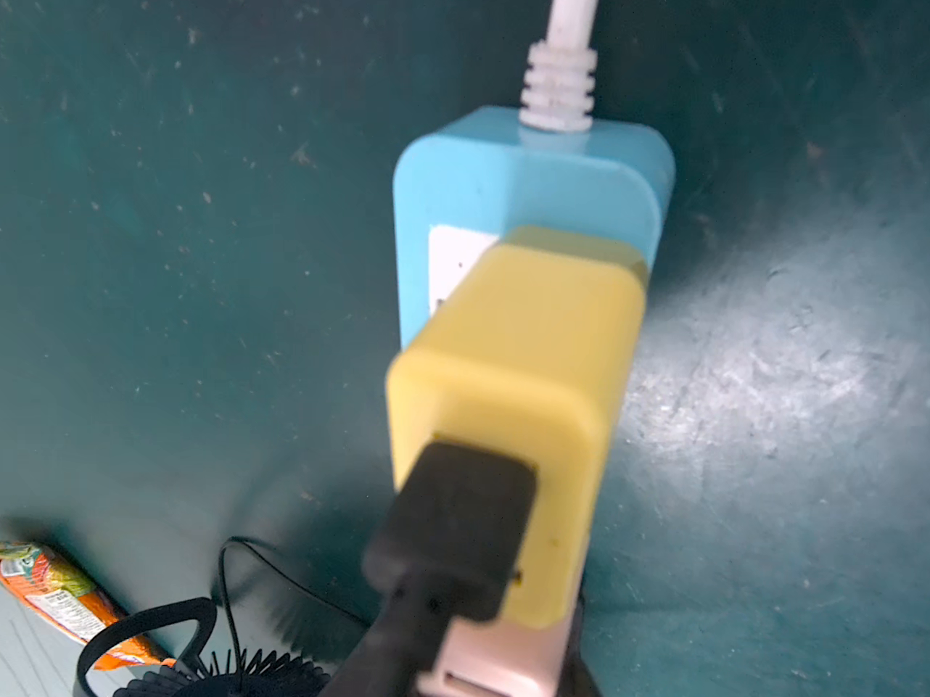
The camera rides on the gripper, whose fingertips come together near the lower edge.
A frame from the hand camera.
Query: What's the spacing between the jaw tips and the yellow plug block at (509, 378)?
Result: about 2.5 in
